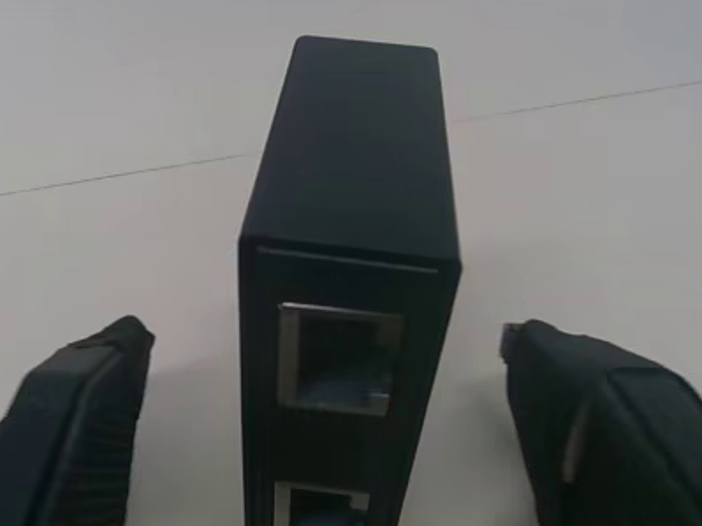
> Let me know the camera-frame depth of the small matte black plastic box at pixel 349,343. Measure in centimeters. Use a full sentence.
The distance from the camera to the small matte black plastic box at pixel 349,343 is 7.3cm.
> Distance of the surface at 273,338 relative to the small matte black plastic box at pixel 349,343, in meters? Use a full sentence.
The real-world distance between the small matte black plastic box at pixel 349,343 and the surface at 273,338 is approximately 0.008m.
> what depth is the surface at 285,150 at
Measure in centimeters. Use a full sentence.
Looking through the camera, the surface at 285,150 is about 8.5cm away.
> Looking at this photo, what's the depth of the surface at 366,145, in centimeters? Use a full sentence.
Along the camera's viewing axis, the surface at 366,145 is 8.7cm out.
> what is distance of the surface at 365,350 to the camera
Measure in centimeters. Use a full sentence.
From the viewpoint of this photo, the surface at 365,350 is 7.4cm away.
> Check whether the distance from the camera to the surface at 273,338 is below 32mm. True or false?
false
